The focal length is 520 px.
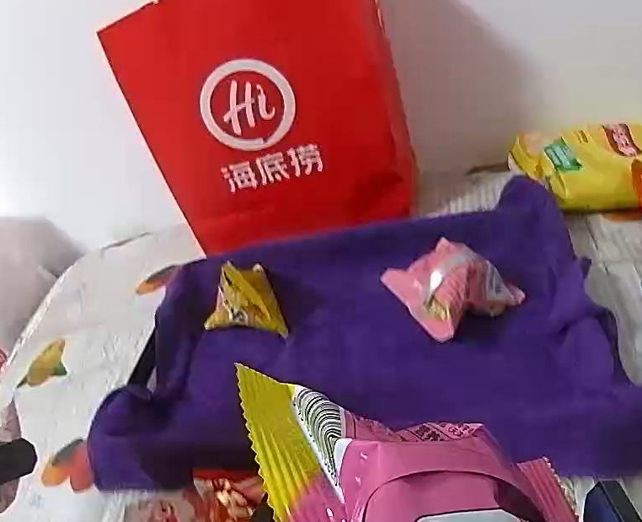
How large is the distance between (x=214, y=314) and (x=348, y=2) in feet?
0.874

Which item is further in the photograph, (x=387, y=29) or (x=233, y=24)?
(x=387, y=29)

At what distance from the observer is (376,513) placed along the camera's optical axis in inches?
3.26

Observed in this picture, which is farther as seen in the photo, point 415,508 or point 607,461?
point 607,461

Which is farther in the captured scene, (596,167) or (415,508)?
(596,167)

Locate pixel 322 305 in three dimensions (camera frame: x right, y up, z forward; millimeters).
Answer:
(1, -35, 414)

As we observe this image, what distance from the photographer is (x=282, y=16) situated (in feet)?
1.232

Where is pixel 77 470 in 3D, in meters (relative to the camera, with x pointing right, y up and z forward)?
(-0.204, -0.153, 0.362)

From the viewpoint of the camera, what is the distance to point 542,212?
373 mm

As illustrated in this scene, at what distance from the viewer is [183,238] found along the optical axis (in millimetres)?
629

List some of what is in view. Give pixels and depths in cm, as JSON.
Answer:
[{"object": "purple towel", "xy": [370, 354], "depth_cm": 35.5}]

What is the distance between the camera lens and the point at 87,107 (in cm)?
58.2

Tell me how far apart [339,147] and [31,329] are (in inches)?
17.73

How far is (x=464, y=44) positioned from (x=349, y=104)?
0.516 ft

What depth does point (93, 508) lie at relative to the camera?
0.326 metres

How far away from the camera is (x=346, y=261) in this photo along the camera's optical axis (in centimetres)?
43.6

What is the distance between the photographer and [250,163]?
1.521ft

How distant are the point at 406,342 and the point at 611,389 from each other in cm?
15.3
